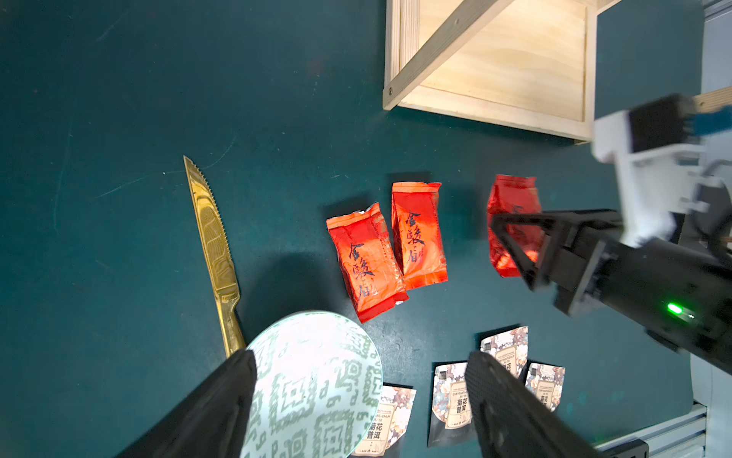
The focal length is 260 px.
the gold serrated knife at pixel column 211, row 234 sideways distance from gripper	left: 5.0in
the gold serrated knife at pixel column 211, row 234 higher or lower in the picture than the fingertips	higher
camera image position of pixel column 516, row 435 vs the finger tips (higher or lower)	lower
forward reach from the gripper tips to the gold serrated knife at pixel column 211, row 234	5.0in
